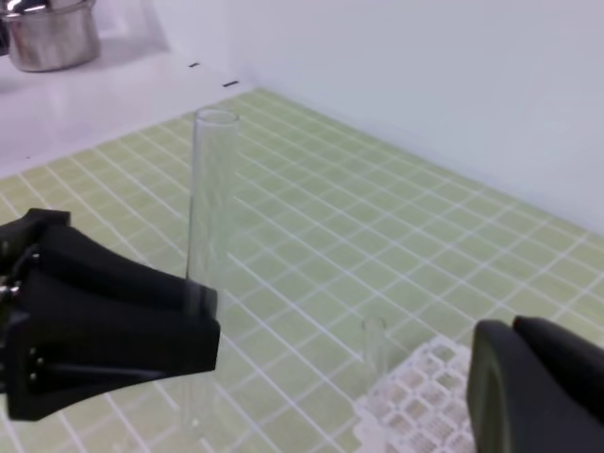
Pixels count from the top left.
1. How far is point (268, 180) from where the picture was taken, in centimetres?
81.3 cm
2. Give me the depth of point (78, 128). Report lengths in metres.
0.992 m
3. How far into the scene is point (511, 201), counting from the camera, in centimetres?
73.7 cm
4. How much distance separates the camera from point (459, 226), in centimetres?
69.8 cm
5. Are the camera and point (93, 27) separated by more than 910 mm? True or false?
true
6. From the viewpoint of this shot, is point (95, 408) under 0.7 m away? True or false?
true
